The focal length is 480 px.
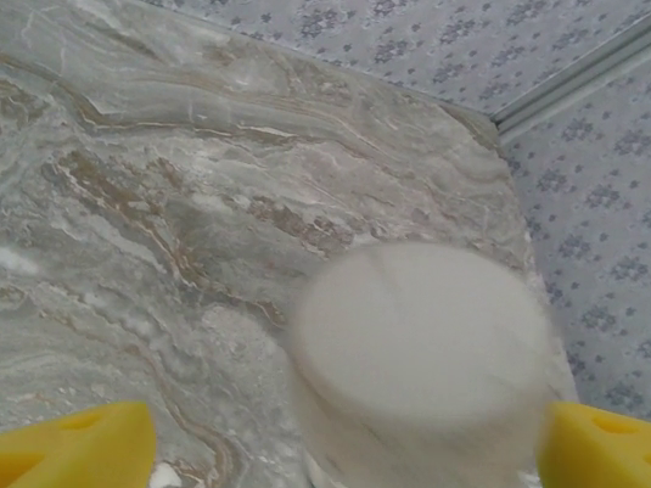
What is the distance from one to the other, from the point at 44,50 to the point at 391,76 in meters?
0.432

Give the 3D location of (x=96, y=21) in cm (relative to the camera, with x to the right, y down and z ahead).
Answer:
(-19.9, -19.3, 41.8)

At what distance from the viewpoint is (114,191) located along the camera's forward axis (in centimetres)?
37.6

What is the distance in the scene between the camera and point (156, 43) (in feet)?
1.466

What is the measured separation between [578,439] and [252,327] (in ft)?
1.136

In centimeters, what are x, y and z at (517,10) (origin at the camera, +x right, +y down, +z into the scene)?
(23.9, -29.0, 58.5)

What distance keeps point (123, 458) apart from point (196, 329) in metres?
0.302

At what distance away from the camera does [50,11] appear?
0.396 metres

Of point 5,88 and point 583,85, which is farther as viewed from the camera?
point 583,85

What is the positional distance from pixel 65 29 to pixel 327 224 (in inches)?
11.25

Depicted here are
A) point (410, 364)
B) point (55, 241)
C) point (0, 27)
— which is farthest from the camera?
point (0, 27)

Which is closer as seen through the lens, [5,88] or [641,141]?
[5,88]

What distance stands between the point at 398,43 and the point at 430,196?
0.199m

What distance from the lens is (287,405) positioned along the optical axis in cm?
39.9

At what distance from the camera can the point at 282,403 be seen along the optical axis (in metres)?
0.398

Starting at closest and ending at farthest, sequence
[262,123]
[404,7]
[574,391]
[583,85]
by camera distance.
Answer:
[262,123] < [404,7] < [574,391] < [583,85]

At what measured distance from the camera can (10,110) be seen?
0.351 m

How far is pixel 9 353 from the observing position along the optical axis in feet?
0.986

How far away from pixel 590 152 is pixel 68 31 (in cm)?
70.6

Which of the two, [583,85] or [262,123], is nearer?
[262,123]

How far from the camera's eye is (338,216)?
1.668ft

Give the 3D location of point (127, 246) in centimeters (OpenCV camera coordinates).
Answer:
(-15.1, 0.2, 36.7)

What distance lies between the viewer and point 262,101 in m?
0.500
